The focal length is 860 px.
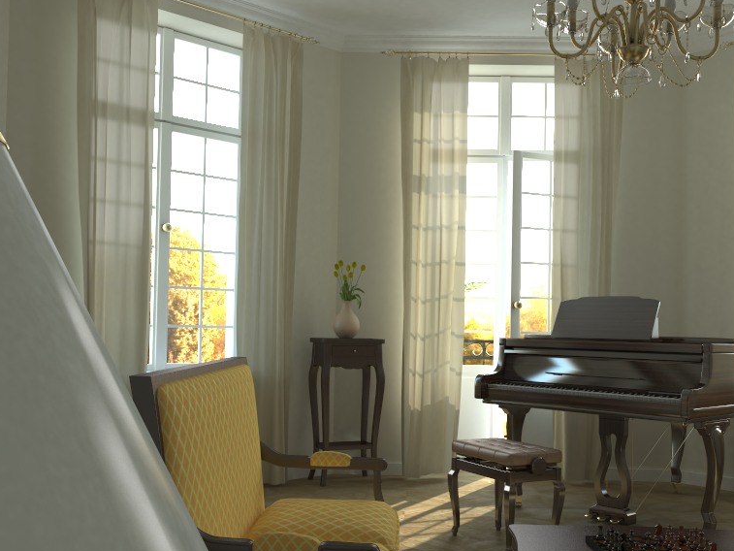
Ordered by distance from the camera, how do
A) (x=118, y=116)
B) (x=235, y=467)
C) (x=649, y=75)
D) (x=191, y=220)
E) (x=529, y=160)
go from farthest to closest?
1. (x=529, y=160)
2. (x=191, y=220)
3. (x=118, y=116)
4. (x=649, y=75)
5. (x=235, y=467)

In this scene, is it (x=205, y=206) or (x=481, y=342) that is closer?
(x=205, y=206)

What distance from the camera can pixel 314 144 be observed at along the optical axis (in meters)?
7.01

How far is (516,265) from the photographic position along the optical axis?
278 inches

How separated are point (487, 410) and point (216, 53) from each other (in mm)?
3657

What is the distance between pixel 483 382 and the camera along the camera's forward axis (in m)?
5.65

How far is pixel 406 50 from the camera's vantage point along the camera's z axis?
7.19 metres

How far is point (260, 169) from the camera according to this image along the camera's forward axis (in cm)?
642

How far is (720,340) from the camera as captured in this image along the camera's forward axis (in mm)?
4991

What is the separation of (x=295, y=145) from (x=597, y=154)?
95.1 inches

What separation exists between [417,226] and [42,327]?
6.70m

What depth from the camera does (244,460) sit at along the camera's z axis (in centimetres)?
290

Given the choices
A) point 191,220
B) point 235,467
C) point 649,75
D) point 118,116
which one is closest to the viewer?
point 235,467

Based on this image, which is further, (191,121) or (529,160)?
(529,160)

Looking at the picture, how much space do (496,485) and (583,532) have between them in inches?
83.9

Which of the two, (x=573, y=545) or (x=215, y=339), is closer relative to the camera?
(x=573, y=545)

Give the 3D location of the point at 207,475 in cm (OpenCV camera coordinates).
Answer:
(-44, 55, 235)

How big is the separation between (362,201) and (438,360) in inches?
57.4

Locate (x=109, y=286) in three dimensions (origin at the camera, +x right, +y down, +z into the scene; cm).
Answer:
(-167, 7, 562)

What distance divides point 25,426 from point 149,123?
586 centimetres

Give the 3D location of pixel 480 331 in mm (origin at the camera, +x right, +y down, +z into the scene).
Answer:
(975, 479, 7354)

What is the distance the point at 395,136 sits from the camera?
717 centimetres

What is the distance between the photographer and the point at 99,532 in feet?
0.77
